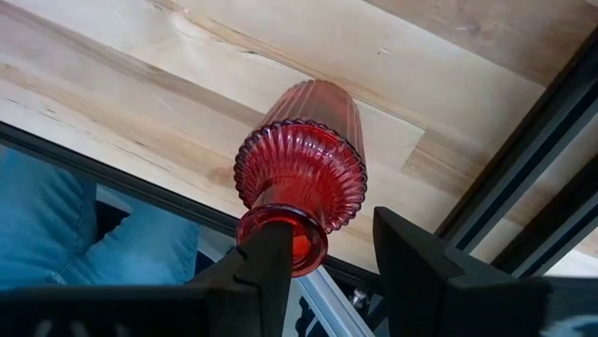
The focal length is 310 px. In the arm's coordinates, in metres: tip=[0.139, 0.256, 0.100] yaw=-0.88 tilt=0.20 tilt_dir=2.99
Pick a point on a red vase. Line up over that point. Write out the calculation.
Red vase: pixel (300, 167)
Going straight down, the gripper lands at: (335, 203)
Offset right in the image ≈ -0.015 m
Offset up in the image ≈ 0.010 m
Image right, in the arm's axes = (cos(yaw), sin(yaw)) = (cos(-0.88), sin(-0.88)) = (0.637, -0.771)
Image up, in the arm's axes = (-sin(yaw), cos(yaw)) = (0.771, 0.637)
Move = offset right × image right + offset up × image up = -0.015 × (0.637, -0.771) + 0.010 × (0.771, 0.637) = (-0.002, 0.018) m
Goal = tip + move = (0.139, 0.256) + (-0.002, 0.018) = (0.137, 0.274) m
Distance to move = √((-0.002)² + 0.018²) = 0.018 m
Lined up before moving (within 0.02 m)? 0.018 < 0.02, so yes
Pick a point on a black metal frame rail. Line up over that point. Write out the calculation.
Black metal frame rail: pixel (563, 110)
Going straight down, the gripper lands at: (335, 203)
Offset right in the image ≈ 0.126 m
Offset up in the image ≈ 0.017 m
Image right, in the arm's axes = (cos(yaw), sin(yaw)) = (cos(-0.88), sin(-0.88)) = (0.637, -0.771)
Image up, in the arm's axes = (-sin(yaw), cos(yaw)) = (0.771, 0.637)
Move = offset right × image right + offset up × image up = 0.126 × (0.637, -0.771) + 0.017 × (0.771, 0.637) = (0.093, -0.086) m
Goal = tip + move = (0.139, 0.256) + (0.093, -0.086) = (0.232, 0.170) m
Distance to move = √(0.093² + (-0.086)²) = 0.127 m
Lined up before moving (within 0.02 m)? 0.127 ≥ 0.02, so no
